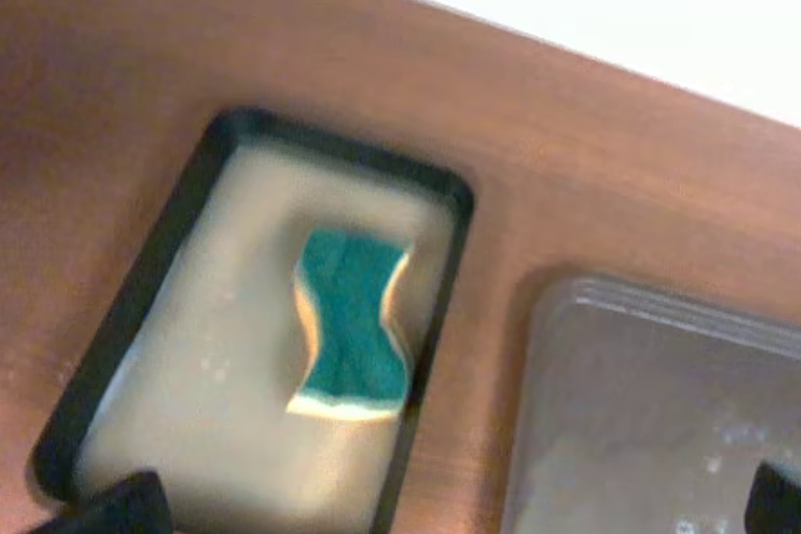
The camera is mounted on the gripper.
the small black tray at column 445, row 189 distance along gripper axis: 14 in.
left or right from the gripper to the small black tray: Left.
